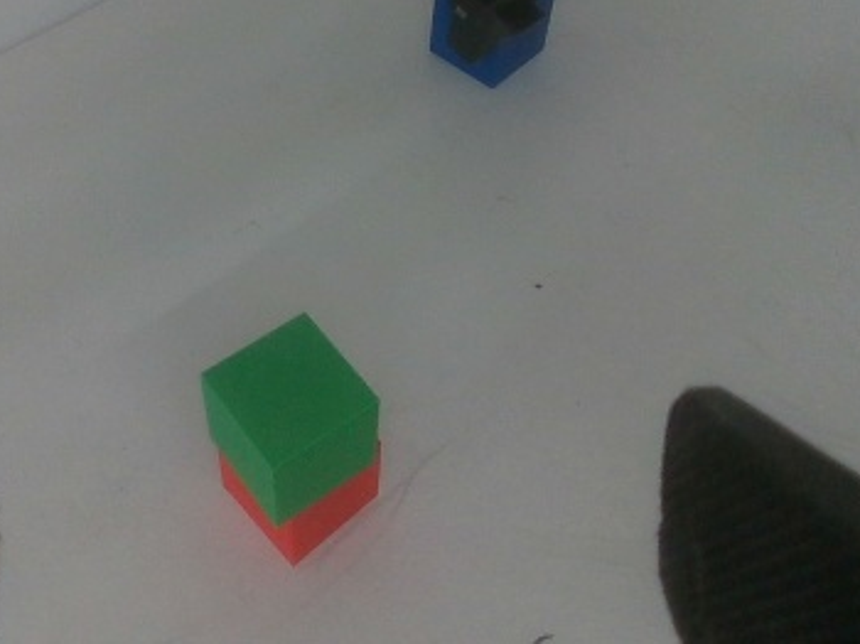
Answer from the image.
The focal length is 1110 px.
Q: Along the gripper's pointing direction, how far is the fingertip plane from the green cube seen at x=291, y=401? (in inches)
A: 10.3 inches
